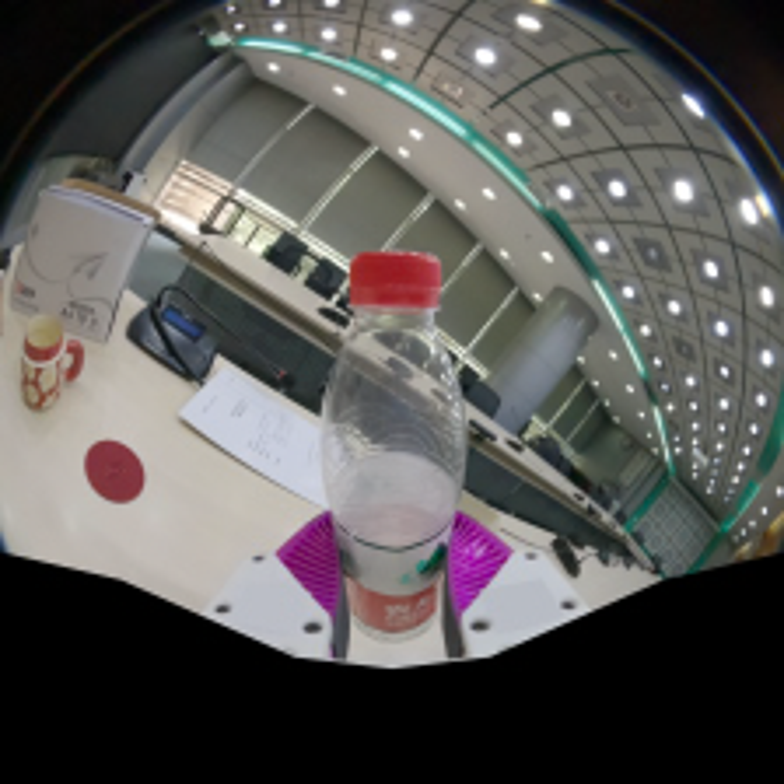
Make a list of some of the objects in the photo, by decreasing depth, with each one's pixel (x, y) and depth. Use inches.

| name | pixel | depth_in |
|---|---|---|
| black office chair | [600, 495] | 259.0 |
| black office chair | [467, 379] | 242.2 |
| black office chair | [327, 278] | 165.8 |
| black office chair | [285, 253] | 153.8 |
| black office chair | [547, 449] | 150.0 |
| black office chair | [477, 393] | 139.1 |
| white paper sheet | [246, 421] | 19.2 |

